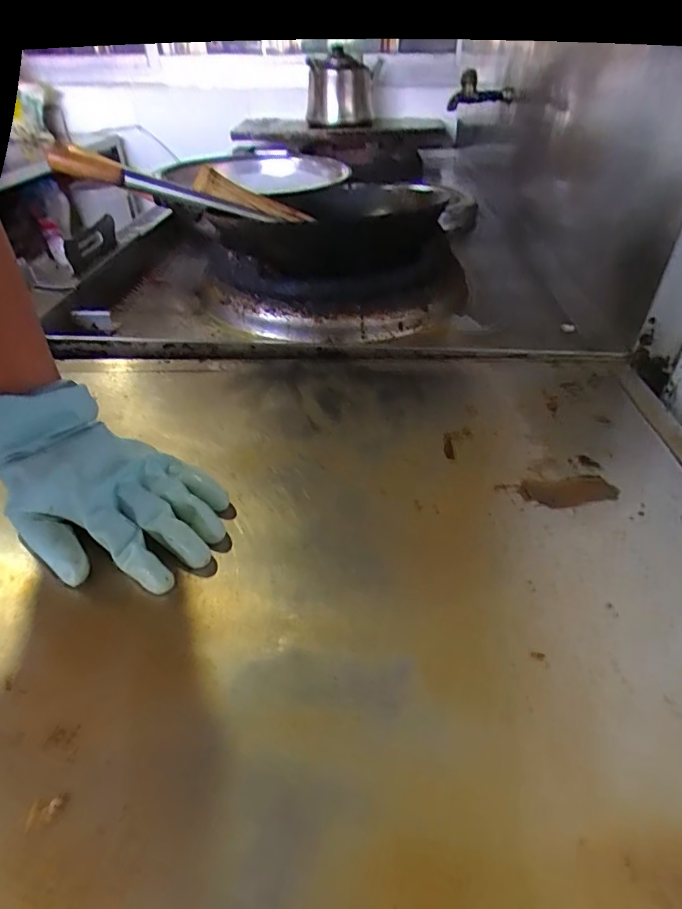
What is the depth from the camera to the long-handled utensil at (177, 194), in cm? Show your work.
Edges: (47, 162), (307, 214)
Actual size across the view ≈ 36.1 cm
Size in the image = √((307 − 47)² + (214 − 162)²) = 265 px
Focal length ≈ 500 px
Depth = focal length × actual size / size in the image = 500 × 36.1 / 265 = 68.1 cm
